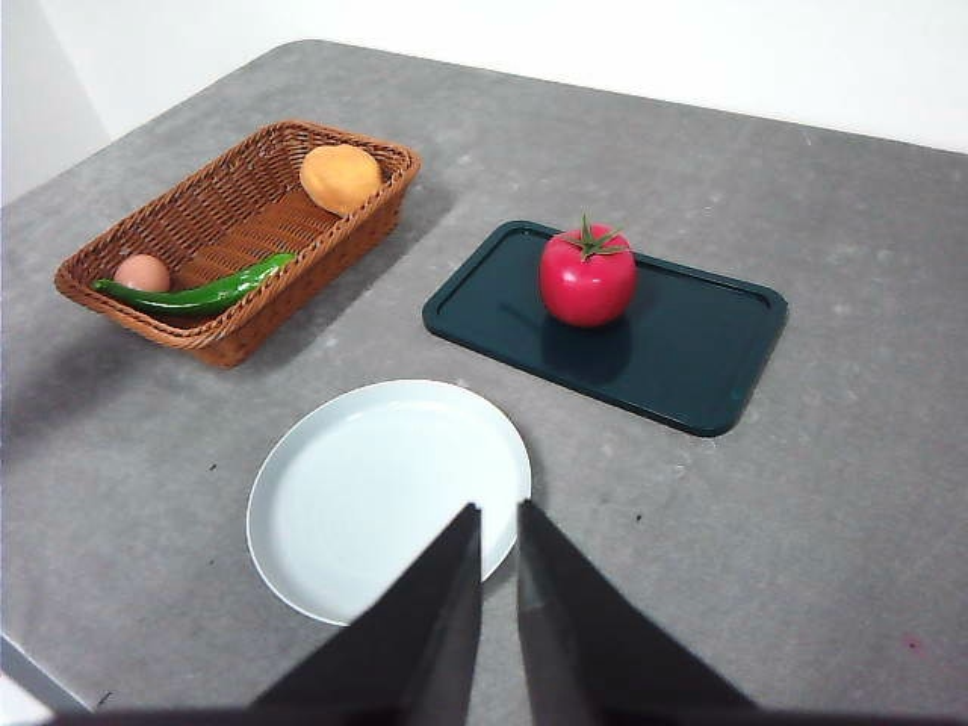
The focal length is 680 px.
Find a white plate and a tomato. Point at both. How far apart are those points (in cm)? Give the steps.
White plate: at (371, 475), depth ≈ 46.9 cm
Tomato: at (586, 271), depth ≈ 50.4 cm
Gap across the image ≈ 21.1 cm
Depth gap = 50.4 − 46.9 = 3.5 cm
Distance = √(gap across the image² + depth gap²) = √(21.1² + 3.5²) = 21.4 cm
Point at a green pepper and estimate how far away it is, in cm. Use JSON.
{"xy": [217, 295], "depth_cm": 56.5}
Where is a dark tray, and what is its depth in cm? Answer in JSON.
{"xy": [681, 362], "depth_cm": 51.6}
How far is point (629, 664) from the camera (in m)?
0.07
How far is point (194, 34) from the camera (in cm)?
114.1
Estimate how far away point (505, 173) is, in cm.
72.1
